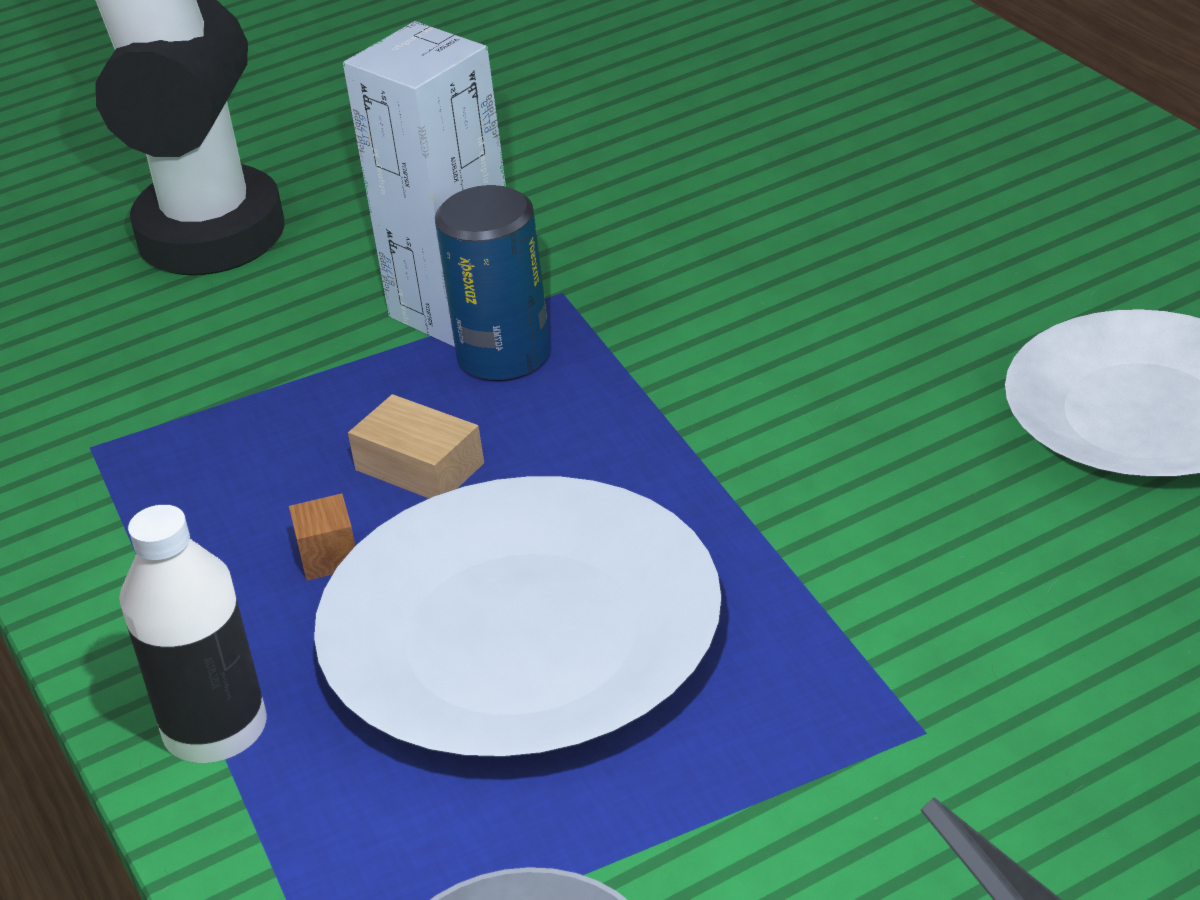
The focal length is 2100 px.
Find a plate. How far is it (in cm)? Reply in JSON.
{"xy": [517, 616], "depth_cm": 125.3}
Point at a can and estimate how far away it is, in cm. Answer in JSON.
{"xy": [493, 282], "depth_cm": 139.2}
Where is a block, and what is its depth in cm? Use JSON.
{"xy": [416, 447], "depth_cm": 134.6}
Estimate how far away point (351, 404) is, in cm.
144.2
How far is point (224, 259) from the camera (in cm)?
157.8
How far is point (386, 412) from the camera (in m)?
1.378
